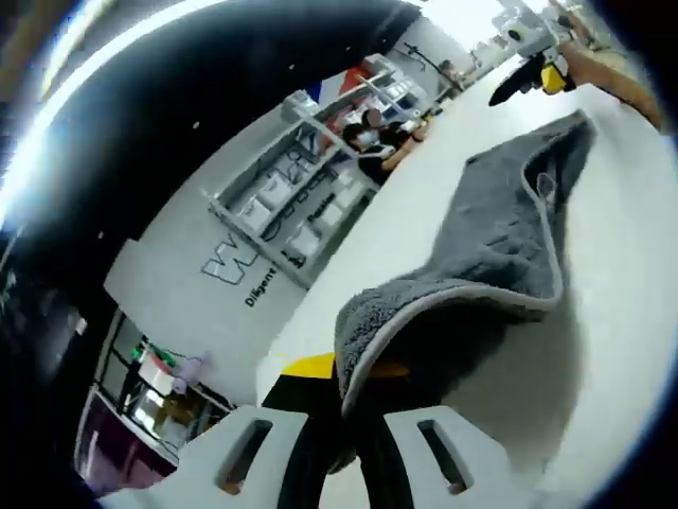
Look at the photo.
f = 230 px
depth diff the surface at (405, 65) - the surface at (462, 136) (cm):
303
the surface at (421, 137) range from camera (cm):
117
range to the surface at (425, 143) (cm):
106
real distance the surface at (242, 396) to the surface at (405, 65) (cm):
668
Euclidean distance the surface at (517, 157) to the surface at (462, 136) (cm):
44
depth of the surface at (245, 355) (cm):
217
